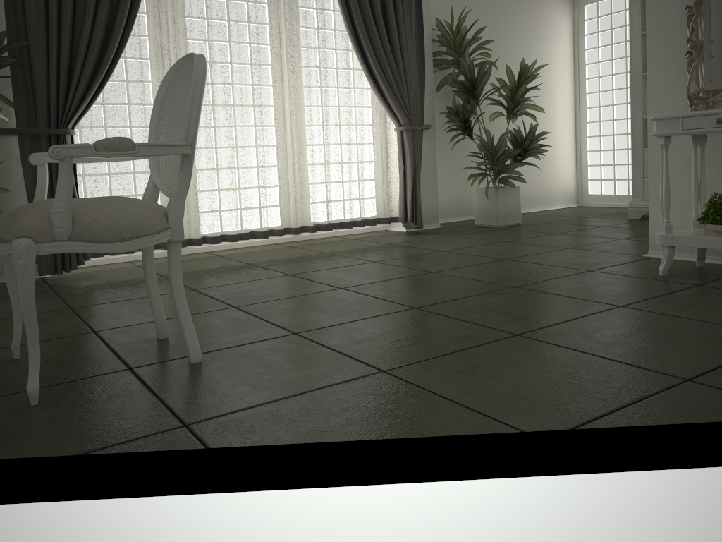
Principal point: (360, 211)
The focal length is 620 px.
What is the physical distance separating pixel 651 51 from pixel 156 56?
10.6 ft

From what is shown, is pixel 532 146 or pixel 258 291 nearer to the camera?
pixel 258 291

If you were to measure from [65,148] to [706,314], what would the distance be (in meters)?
2.31

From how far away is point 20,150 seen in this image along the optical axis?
3866 mm

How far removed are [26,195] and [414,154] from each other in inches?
117

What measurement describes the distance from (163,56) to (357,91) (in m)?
1.63

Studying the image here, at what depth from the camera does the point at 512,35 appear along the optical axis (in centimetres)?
684

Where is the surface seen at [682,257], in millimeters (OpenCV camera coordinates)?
(1848, 259, 3573)

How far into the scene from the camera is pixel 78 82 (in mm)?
4047

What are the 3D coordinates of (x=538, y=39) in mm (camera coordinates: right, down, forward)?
(2014, -1962, 7070)

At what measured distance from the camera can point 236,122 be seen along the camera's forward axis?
477cm

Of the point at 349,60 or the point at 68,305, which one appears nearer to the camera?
the point at 68,305

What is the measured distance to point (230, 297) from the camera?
3138 mm

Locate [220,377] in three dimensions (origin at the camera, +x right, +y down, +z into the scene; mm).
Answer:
(-436, 511, 1927)

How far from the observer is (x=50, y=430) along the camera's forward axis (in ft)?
5.20

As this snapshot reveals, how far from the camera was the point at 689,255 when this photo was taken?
354 cm

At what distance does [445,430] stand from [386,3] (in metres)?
4.41

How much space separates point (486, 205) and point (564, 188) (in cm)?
203

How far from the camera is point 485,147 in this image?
575cm

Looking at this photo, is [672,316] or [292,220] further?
[292,220]

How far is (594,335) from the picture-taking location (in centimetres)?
217

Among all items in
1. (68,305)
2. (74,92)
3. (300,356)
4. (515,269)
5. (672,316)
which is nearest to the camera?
(300,356)

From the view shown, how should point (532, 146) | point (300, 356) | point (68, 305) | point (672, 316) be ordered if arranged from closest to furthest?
point (300, 356)
point (672, 316)
point (68, 305)
point (532, 146)
